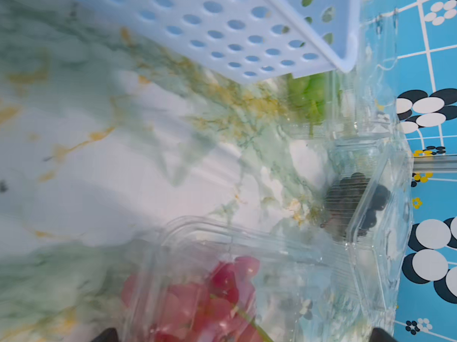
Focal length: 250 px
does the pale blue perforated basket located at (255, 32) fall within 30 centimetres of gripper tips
yes
